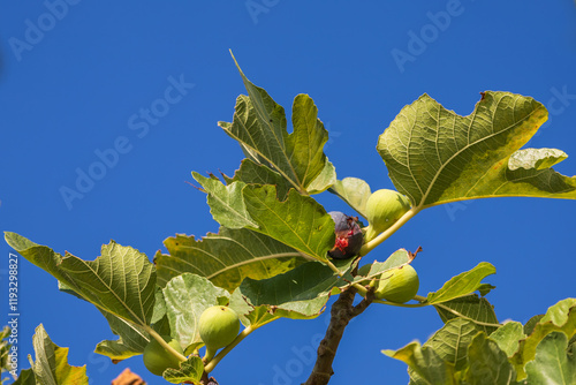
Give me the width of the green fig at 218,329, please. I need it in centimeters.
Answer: About 3.4 centimeters across.
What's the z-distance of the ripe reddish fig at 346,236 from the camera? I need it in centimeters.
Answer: The depth is 87.9 centimeters.
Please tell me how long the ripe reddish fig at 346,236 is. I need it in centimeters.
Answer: Somewhere around 4.1 centimeters.
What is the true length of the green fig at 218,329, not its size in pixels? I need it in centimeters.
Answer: It's about 4.9 centimeters long.
